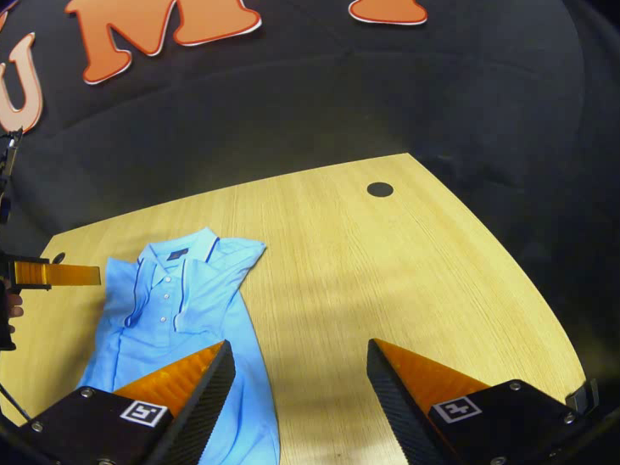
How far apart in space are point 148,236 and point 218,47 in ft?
1.490

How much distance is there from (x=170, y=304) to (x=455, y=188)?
0.702m

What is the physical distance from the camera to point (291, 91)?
1.481ft

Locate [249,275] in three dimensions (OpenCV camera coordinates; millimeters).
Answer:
(-90, 74, 399)

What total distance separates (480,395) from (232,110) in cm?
56.1

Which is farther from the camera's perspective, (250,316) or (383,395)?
(250,316)

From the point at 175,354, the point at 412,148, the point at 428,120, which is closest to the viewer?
the point at 175,354

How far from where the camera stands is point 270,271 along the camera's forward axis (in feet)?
1.315

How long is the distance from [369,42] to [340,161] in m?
0.317

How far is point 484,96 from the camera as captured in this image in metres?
0.464

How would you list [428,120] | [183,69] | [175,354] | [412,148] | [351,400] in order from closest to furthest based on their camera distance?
[351,400]
[175,354]
[183,69]
[428,120]
[412,148]

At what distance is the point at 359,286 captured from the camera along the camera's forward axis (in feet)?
1.171

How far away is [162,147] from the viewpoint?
0.491 m

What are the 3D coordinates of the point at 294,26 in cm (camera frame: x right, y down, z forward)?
(-2.0, -40.4, 34.1)

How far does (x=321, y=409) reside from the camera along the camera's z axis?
233mm

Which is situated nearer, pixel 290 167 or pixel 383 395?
pixel 383 395

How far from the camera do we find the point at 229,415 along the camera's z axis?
0.227 meters

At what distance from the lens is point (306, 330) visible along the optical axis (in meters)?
0.315

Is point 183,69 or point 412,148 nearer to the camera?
point 183,69

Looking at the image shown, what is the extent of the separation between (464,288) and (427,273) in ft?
0.198

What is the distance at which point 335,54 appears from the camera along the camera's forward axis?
39.8 centimetres

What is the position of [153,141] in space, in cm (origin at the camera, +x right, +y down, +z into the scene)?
(-32.6, -21.8, 47.4)

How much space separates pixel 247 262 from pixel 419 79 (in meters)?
0.526
